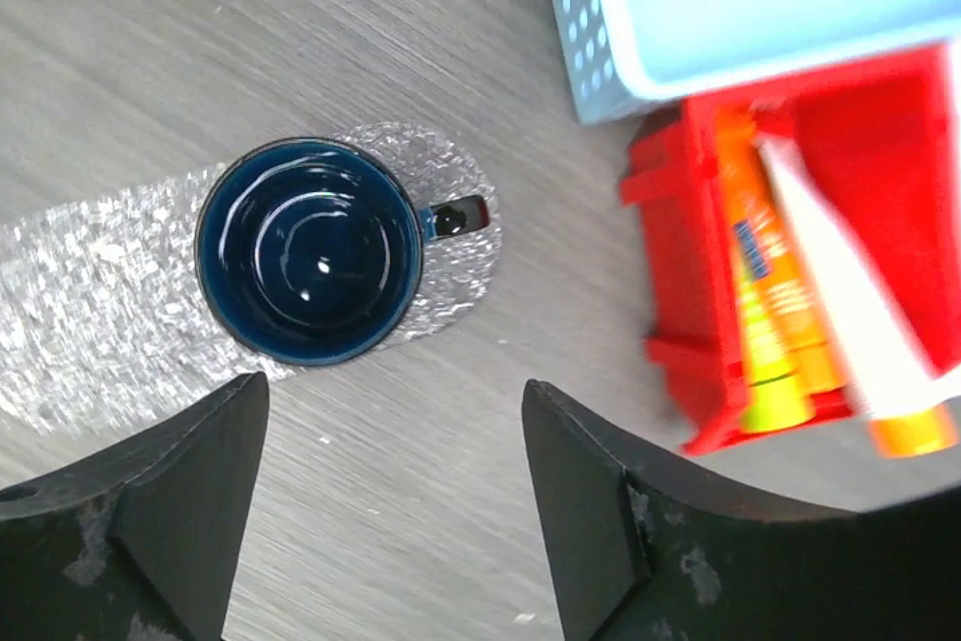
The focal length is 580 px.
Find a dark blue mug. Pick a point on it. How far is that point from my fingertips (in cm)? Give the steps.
Where the fingertips would meet: pixel (390, 388), depth ≈ 14.9 cm
Dark blue mug: pixel (314, 233), depth ≈ 29.4 cm
Forward = object depth - fingertip depth = 29.4 - 14.9 = 14.5 cm
Right of the fingertips ≈ -4.2 cm
Down from the fingertips ≈ -6.2 cm
Straight-line distance = √(forward² + right² + down²) = √(14.5² + (-4.2)² + (-6.2)²) = 16.3 cm
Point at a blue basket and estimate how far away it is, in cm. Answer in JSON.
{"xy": [805, 34], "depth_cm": 32.2}
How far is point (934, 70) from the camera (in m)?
0.250
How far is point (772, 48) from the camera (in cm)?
32.0
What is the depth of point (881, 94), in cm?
27.0
